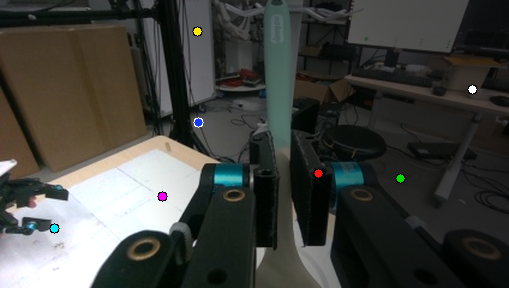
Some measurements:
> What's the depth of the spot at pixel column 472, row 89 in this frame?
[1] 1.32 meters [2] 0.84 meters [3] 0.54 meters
1
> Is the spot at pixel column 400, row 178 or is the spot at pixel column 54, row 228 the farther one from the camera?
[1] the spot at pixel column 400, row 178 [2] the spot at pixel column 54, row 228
1
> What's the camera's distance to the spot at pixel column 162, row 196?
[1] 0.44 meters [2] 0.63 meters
2
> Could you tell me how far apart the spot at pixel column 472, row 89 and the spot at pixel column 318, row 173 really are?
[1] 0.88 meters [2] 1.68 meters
2
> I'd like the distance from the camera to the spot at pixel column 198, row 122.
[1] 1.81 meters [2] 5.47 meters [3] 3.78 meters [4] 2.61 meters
4
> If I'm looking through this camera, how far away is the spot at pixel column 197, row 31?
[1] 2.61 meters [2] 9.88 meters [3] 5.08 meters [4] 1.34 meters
1
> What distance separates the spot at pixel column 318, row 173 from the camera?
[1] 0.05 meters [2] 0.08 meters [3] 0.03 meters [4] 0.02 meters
2
